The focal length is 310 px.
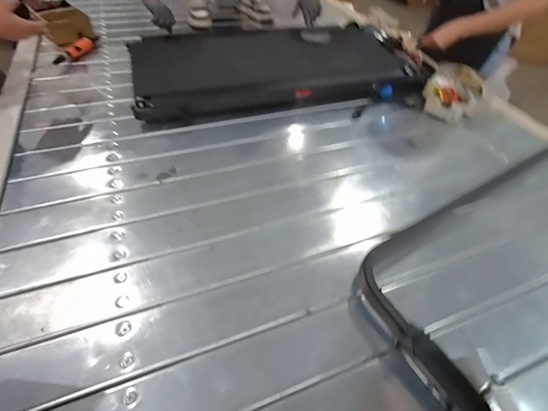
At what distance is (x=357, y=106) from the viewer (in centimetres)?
105.7

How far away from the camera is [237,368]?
0.475 metres

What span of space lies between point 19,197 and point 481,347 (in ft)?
3.196

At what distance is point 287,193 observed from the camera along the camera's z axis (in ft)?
2.493

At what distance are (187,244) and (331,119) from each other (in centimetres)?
63.3

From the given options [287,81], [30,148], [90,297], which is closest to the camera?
[90,297]

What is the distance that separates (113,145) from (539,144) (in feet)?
4.148

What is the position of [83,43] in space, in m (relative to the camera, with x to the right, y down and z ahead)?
(-0.745, -0.631, 1.152)

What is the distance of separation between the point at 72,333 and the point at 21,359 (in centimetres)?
7.1

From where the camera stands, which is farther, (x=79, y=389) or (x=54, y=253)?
(x=54, y=253)

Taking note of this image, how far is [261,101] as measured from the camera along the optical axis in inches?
39.05

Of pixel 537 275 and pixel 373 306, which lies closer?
pixel 373 306

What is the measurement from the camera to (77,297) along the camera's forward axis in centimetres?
53.1

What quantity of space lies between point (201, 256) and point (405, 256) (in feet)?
1.373

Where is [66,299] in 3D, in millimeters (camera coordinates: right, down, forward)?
(-363, 163, 527)

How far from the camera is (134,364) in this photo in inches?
18.48

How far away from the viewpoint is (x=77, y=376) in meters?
0.452

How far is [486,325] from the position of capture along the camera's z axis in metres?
0.573

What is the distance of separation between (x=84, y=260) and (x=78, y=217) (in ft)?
0.381

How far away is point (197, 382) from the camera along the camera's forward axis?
18.07 inches

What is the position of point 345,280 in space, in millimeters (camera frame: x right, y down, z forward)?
(138, 144, 605)

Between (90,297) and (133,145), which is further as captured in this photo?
(133,145)

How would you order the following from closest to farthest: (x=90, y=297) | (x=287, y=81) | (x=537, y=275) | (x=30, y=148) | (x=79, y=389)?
(x=79, y=389) < (x=90, y=297) < (x=537, y=275) < (x=30, y=148) < (x=287, y=81)
